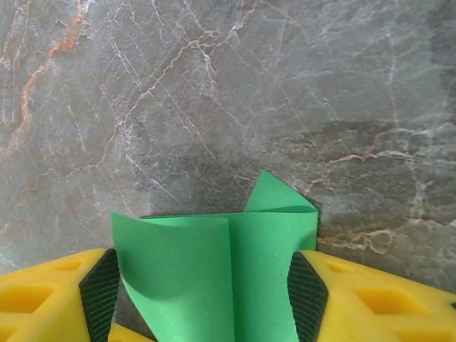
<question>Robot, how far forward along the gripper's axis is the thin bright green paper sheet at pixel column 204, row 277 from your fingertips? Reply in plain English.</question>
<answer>Something like 0.2 inches.</answer>
